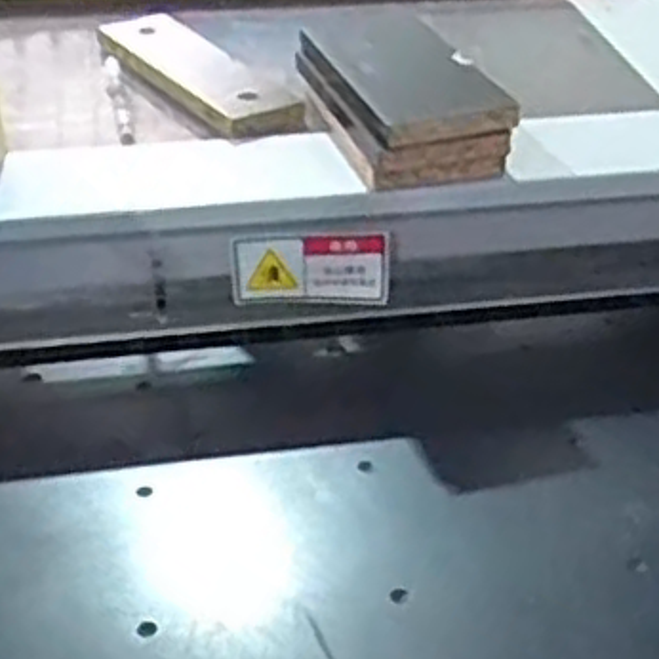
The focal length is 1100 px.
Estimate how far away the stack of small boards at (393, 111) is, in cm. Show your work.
Opposite edges: (314, 102), (517, 102)
Actual size ≈ 13.8 cm
Apparent size = 517 - 314 = 203 px
Distance from the camera = focal length × actual size / apparent size = 1100 × 13.8 / 203 = 74.8 cm
